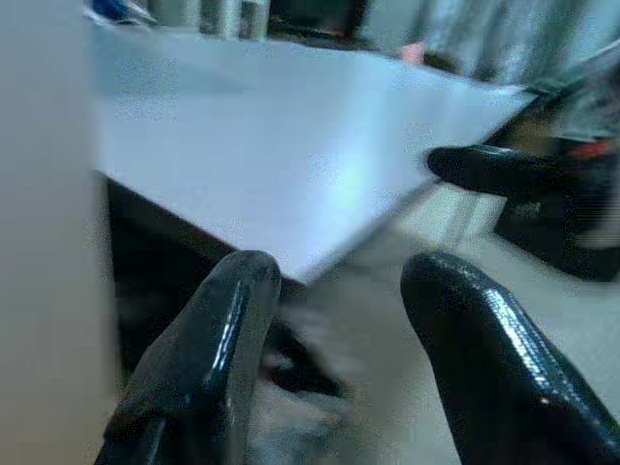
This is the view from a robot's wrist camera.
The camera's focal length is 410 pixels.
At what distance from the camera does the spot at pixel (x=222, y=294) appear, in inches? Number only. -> 2.9
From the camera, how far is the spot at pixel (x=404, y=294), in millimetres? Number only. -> 100
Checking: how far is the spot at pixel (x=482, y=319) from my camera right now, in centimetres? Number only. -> 7.0
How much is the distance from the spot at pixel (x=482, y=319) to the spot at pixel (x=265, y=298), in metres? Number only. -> 0.040
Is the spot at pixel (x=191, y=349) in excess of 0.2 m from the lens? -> nope
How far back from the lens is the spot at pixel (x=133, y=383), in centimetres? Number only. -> 6.6
